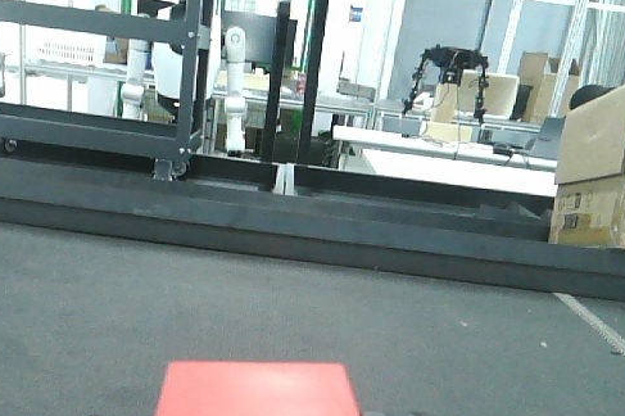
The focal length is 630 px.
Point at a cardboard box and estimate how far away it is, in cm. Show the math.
Pixel: (606, 203)
Edge pixels: (605, 95), (605, 245)
Size in pixels = 245 - 95 = 150 px
Real size ≈ 24.8 cm
Depth = focal length * real size / size in pixels = 630 * 24.8 / 150 = 104.2 cm
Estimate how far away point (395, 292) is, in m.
0.905
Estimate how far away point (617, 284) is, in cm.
96.9
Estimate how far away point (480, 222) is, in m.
1.182
